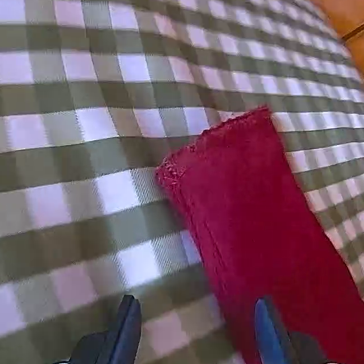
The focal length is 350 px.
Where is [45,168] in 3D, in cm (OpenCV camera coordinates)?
(-4.6, -0.5, 11.2)

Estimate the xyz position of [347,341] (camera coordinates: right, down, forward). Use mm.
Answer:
(97, 91, 175)

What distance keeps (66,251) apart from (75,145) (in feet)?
0.126

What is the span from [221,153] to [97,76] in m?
0.067

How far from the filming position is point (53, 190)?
0.111m

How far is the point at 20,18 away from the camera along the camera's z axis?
0.127 metres

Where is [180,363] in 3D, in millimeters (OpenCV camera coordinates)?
(-1, 65, 114)

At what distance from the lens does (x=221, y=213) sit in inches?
5.95

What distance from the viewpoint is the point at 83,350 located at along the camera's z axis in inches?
3.35

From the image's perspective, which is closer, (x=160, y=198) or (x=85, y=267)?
(x=85, y=267)

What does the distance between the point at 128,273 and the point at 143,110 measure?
0.227 feet

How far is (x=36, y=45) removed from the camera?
12.8 cm

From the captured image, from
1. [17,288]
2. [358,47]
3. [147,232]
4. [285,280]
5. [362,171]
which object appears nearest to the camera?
[17,288]

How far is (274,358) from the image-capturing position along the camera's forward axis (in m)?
0.087

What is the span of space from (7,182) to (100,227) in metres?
0.035

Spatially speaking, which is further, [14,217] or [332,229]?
[332,229]

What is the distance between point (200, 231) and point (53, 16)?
11.4 cm

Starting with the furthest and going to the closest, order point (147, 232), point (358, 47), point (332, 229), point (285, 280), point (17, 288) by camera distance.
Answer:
point (358, 47)
point (332, 229)
point (285, 280)
point (147, 232)
point (17, 288)

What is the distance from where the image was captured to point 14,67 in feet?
0.388

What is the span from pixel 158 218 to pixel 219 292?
38mm

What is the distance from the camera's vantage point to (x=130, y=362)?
3.51 inches

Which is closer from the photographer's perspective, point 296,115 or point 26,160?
point 26,160

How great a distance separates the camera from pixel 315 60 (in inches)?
12.53
